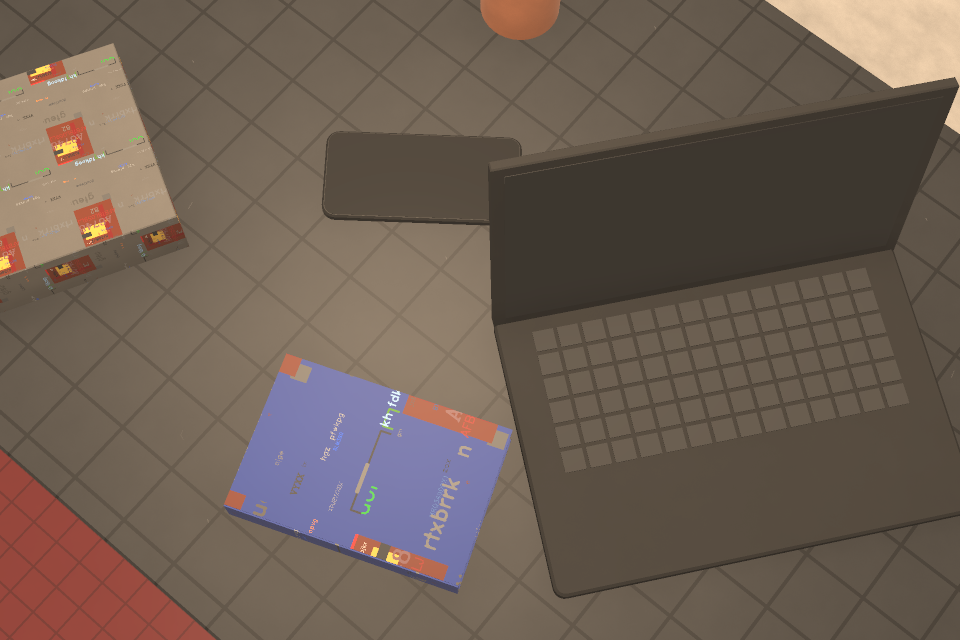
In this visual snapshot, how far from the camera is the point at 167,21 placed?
1.191 metres

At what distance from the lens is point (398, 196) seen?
113.2 centimetres

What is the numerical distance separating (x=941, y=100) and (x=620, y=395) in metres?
0.307

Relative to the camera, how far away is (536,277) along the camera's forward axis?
1046mm

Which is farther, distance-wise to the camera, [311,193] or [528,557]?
[311,193]

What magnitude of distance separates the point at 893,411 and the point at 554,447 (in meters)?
0.254

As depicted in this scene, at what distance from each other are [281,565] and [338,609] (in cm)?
5.2

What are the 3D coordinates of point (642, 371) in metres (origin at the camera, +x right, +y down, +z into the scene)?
(0.121, 0.038, 1.083)

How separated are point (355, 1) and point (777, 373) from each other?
46.1 centimetres

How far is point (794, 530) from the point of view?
1044mm

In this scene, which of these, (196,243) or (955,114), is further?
(955,114)

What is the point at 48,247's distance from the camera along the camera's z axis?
3.472 feet

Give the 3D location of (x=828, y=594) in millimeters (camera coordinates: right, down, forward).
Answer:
(250, 197, 1040)

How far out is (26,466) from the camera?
1060mm

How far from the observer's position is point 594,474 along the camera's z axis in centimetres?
105.5

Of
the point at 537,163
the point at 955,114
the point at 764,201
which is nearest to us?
the point at 537,163

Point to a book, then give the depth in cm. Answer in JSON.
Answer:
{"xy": [370, 472], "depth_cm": 103.6}

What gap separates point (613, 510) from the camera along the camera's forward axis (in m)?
1.046
